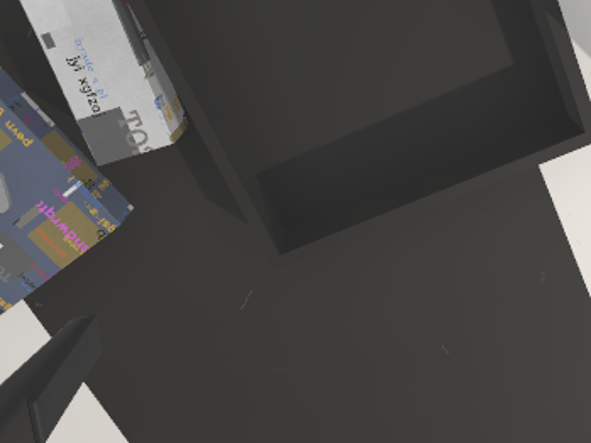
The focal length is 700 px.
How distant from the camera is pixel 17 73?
35.5cm

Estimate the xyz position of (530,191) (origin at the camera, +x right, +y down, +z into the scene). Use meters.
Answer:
(0.123, -0.015, 0.358)

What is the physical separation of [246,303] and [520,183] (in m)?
0.163

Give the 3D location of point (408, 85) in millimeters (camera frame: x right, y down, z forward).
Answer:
(55, -66, 338)

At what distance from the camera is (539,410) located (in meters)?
0.413

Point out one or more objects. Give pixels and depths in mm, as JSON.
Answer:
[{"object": "box", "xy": [105, 66], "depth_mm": 317}]

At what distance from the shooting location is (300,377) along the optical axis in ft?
1.366

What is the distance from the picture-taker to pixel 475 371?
0.405 m

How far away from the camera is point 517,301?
0.385 m

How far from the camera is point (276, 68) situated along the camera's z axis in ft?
1.116

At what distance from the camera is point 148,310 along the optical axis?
1.330ft

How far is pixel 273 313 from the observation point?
0.400 m
